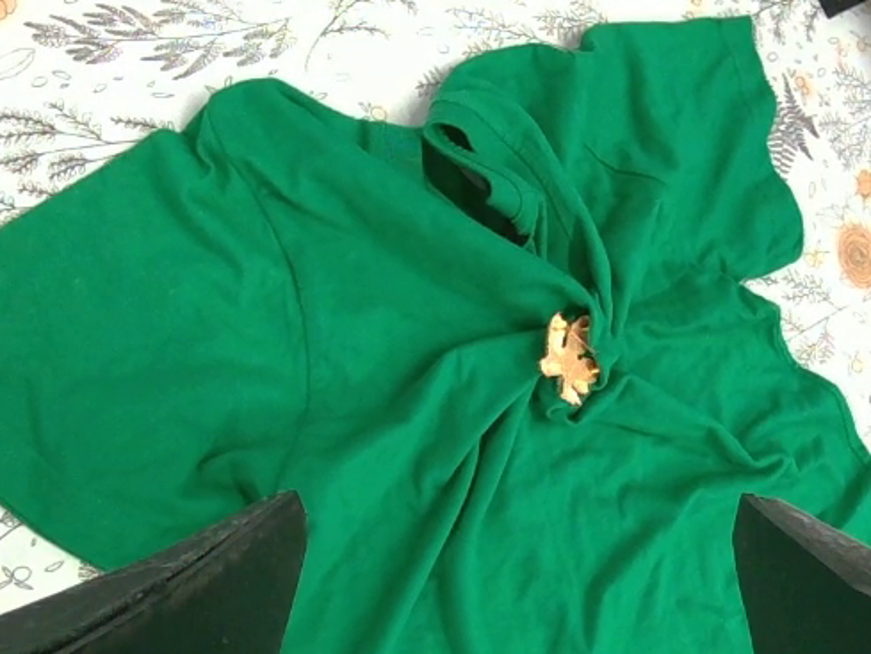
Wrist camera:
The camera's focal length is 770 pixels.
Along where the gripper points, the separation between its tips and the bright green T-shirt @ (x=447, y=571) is 9.0 cm.
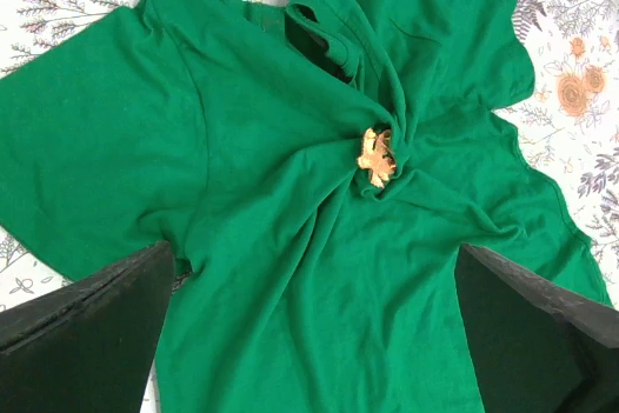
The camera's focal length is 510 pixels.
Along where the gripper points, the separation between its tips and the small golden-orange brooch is 17.9 cm.
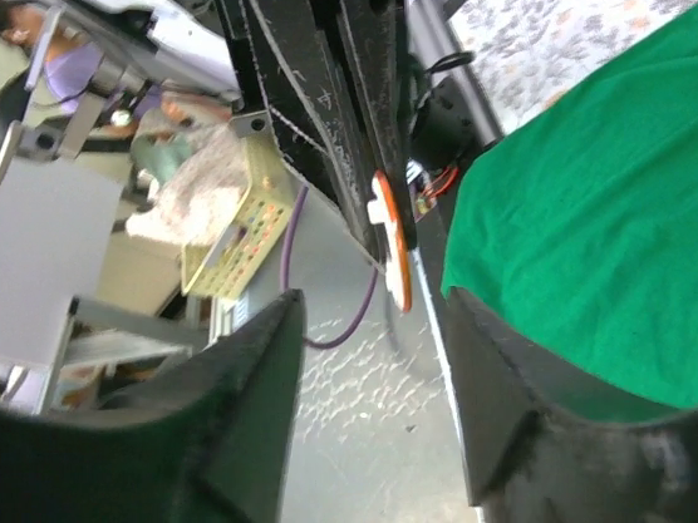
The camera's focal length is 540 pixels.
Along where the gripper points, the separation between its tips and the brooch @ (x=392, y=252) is 2.0 cm.
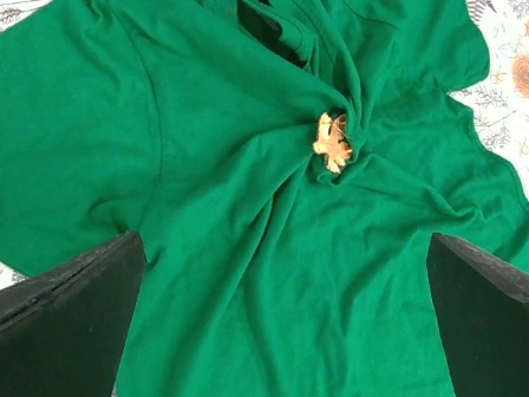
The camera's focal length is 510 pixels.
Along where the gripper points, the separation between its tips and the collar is 23.2 cm.
